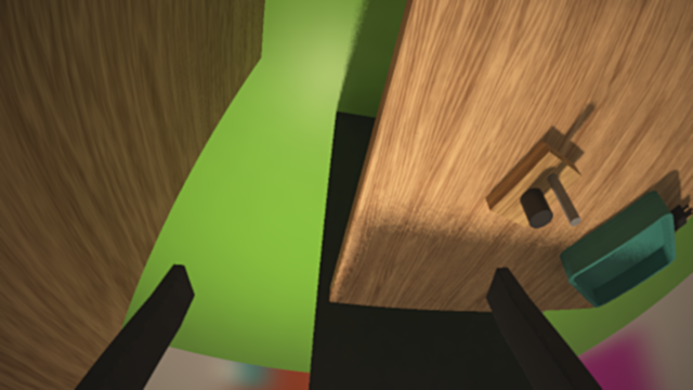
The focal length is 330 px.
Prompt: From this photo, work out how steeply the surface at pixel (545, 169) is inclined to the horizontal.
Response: 1 degree

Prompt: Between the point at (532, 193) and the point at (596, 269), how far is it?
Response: 30 cm

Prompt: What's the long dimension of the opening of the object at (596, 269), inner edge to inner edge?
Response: 20 cm

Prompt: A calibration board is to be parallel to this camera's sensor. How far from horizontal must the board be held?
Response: 45 degrees

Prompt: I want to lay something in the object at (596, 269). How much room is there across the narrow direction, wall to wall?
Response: 17 cm

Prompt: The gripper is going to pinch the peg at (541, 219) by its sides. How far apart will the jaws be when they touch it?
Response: 3 cm

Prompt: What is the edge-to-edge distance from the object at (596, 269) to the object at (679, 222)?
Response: 1 cm

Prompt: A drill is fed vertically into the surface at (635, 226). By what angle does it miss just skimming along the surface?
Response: 1 degree

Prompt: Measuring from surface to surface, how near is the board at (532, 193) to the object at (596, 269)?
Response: 14 cm

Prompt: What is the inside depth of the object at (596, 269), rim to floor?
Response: 4 cm

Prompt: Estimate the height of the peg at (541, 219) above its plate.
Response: 3 cm

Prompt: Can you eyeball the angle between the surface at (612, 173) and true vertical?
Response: 90 degrees

